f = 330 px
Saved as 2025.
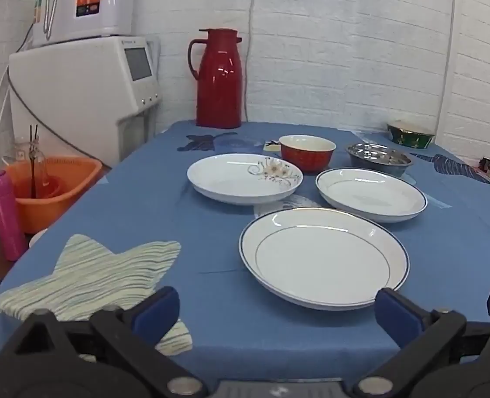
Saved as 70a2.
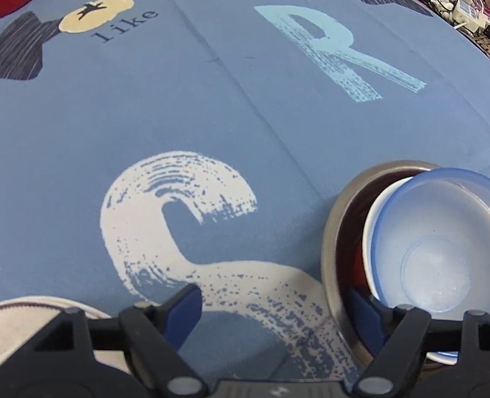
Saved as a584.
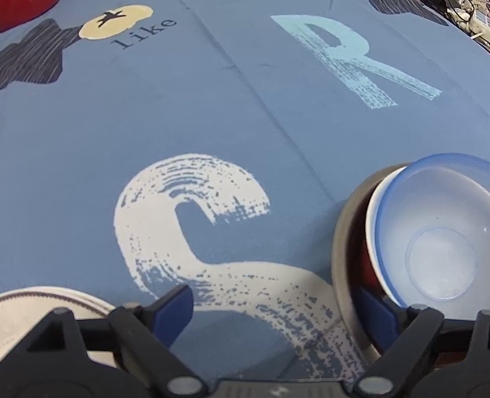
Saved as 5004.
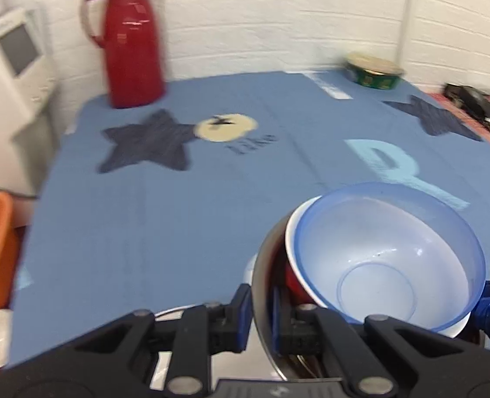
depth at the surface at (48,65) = 0.610 m.
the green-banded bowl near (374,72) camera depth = 0.707 m.
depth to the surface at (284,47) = 0.781 m.
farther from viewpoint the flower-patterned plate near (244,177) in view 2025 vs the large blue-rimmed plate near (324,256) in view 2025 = The flower-patterned plate.
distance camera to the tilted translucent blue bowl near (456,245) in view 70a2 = 0.152 m.
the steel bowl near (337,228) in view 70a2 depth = 0.153 m.
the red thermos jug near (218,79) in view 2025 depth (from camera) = 0.886 m.
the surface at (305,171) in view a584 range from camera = 0.232 m.
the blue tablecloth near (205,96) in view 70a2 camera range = 0.265 m.
